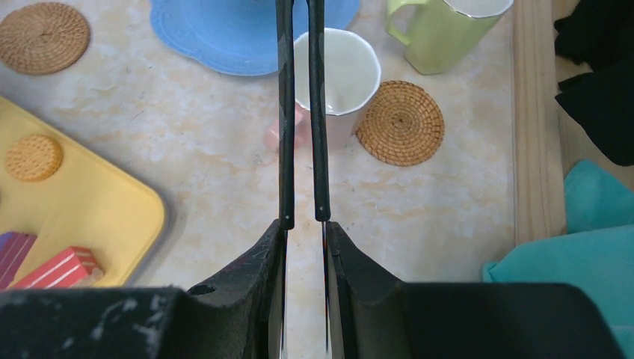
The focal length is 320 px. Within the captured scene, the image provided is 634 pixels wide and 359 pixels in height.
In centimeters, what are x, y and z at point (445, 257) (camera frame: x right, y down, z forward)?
(13.7, 8.1, 34.3)

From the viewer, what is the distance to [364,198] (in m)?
0.354

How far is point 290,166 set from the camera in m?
0.140

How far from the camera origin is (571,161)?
0.379 meters

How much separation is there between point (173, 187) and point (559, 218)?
389 mm

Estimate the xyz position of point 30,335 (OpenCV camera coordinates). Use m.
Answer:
(-0.027, 0.015, 0.030)

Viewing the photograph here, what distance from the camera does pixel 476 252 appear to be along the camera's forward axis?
1.138 ft

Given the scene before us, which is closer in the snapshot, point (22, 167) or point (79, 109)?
point (22, 167)

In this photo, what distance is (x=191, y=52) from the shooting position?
37.4 centimetres

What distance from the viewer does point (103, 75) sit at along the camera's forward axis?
37.0 centimetres

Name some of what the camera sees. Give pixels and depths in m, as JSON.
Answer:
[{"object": "yellow-green cup", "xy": [441, 37], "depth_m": 0.325}, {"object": "pink-handled cup", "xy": [344, 74], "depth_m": 0.316}]

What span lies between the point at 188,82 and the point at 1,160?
20.6 cm

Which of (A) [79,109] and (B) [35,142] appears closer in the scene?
(B) [35,142]

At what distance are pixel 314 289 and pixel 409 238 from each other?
11.4 cm

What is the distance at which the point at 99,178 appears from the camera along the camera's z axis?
337mm

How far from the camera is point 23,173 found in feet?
1.044

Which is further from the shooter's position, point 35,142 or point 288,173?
point 35,142

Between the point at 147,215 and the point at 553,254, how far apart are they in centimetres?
38.6
